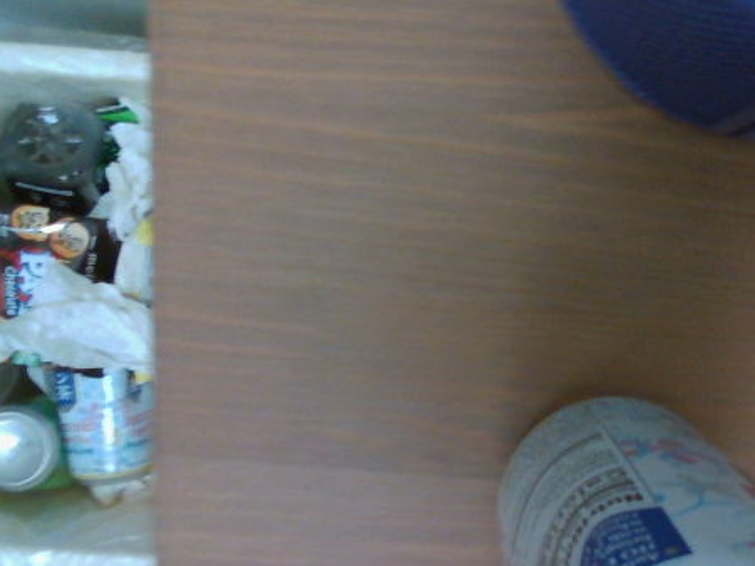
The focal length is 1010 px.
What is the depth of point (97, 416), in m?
0.66
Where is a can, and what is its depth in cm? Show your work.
Location: (20, 447)
Edges: (10, 405), (28, 489)
Apparent size = √((28 - 10)² + (489 - 405)²) = 86 px
Physical size ≈ 5.4 cm
Depth = focal length · physical size / apparent size = 1010 · 5.4 / 86 = 63.4 cm
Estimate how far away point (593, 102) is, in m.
0.26
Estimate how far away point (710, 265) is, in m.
0.27
